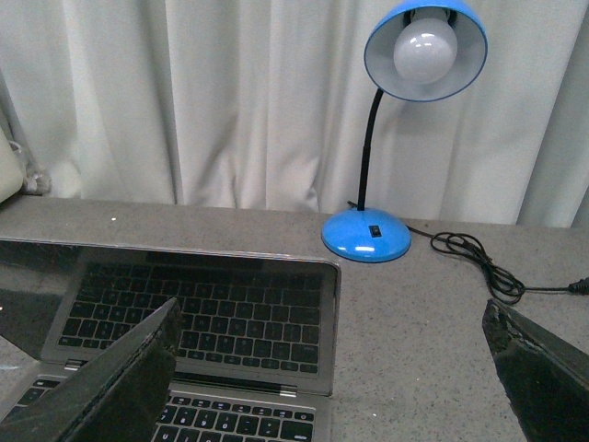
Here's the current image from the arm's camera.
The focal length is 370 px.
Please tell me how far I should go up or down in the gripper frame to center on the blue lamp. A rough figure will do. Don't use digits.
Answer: Up by four centimetres
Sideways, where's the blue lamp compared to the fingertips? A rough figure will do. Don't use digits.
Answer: Right by twelve centimetres
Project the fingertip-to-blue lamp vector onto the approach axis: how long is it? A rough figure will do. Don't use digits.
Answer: Thirty-two centimetres
